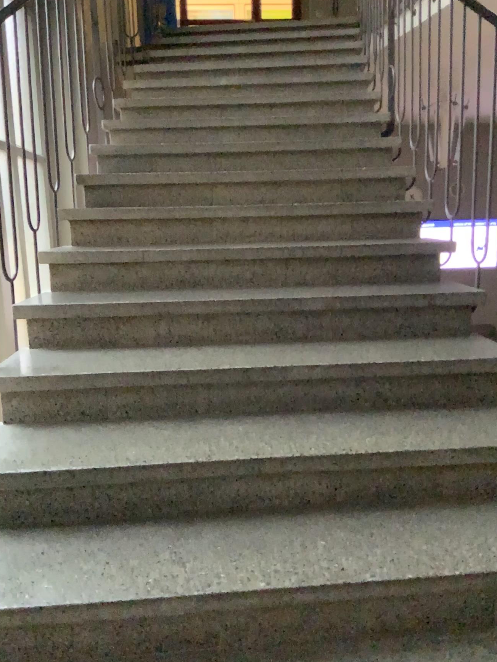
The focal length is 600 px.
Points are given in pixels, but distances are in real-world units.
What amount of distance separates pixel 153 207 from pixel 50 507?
1560mm

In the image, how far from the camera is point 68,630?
50.0 inches

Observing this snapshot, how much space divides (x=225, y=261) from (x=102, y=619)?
1419 mm

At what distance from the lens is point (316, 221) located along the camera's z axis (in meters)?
2.57

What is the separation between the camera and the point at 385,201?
2.73 m

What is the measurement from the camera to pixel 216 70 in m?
4.17

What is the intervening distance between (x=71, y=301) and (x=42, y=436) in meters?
0.58

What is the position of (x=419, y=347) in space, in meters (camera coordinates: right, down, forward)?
(0.56, 0.05, 1.96)

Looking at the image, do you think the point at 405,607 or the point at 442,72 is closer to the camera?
the point at 405,607

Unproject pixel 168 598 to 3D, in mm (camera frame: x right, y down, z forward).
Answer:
(-167, 557, 1260)

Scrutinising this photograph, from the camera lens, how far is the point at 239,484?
61.5 inches

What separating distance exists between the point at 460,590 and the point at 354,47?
3.94 meters

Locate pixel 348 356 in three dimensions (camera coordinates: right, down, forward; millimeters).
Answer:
(311, 78, 1876)

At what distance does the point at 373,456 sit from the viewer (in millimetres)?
1571

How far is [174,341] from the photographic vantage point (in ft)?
6.89

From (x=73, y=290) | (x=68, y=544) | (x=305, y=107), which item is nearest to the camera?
(x=68, y=544)

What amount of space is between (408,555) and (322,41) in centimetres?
403

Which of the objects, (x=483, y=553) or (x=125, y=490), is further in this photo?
(x=125, y=490)

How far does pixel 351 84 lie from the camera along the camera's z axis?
12.7 ft

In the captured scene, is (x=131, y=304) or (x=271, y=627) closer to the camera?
(x=271, y=627)

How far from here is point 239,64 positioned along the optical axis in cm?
421

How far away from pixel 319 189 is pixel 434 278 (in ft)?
2.69

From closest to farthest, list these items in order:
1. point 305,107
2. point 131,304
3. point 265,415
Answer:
1. point 265,415
2. point 131,304
3. point 305,107
